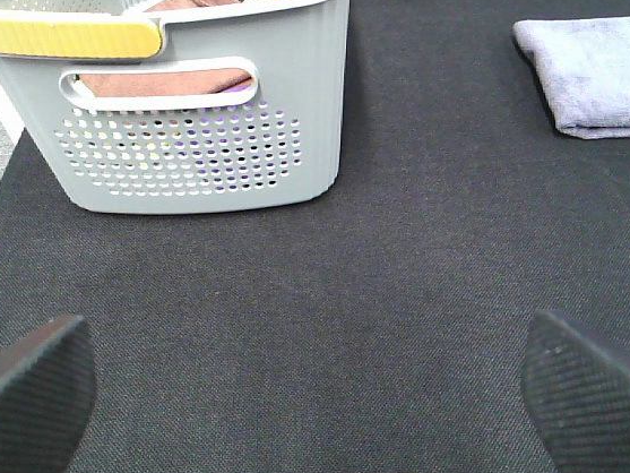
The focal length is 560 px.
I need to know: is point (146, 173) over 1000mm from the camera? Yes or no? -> No
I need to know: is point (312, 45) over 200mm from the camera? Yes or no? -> Yes
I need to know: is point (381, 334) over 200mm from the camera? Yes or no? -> Yes
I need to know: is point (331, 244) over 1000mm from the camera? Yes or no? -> No
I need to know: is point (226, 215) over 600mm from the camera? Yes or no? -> No
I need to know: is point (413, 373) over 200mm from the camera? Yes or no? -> Yes
